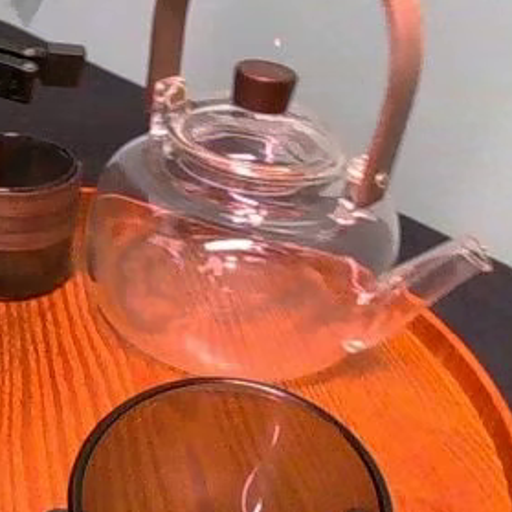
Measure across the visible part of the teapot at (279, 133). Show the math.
Physical span ≈ 14.1 cm
Endpoints: (97, 184), (412, 97)
Span in the image = sqrt((412 - 97)^2 + (184 - 97)^2) = 327 px
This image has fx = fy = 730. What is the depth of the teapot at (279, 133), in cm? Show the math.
Distance = focal length * physical span / span in the image = 730 * 14.1 / 327 = 31.5 cm
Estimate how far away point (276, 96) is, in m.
0.30
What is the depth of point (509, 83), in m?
0.44
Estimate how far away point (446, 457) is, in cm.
29.6
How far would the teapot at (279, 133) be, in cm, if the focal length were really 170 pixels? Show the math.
Distance = focal length * physical span / span in the image = 170 * 14.1 / 327 = 7.3 cm
